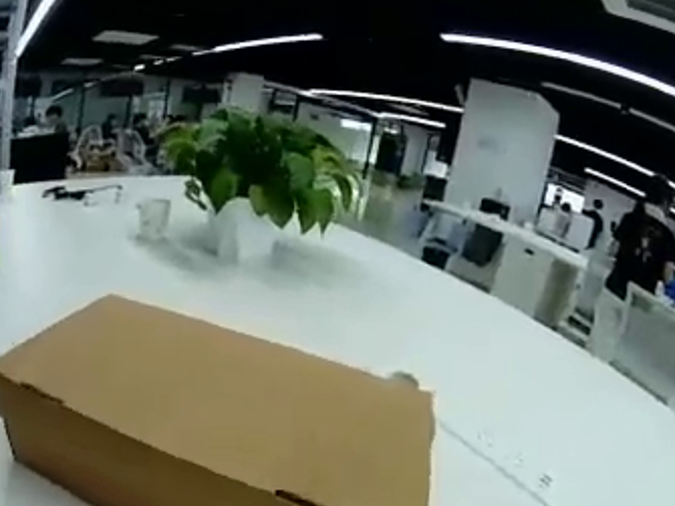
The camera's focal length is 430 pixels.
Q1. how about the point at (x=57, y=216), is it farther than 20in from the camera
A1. yes

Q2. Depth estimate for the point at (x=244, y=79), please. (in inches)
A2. approx. 245.6in

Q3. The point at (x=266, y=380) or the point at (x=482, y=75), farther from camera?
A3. the point at (x=482, y=75)

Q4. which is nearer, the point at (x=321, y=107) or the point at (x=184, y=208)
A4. the point at (x=184, y=208)

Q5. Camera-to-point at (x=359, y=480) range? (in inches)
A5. approx. 8.0in

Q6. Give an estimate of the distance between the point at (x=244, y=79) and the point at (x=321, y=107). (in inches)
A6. approx. 49.3in

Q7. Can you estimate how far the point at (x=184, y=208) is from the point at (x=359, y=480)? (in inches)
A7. approx. 44.0in

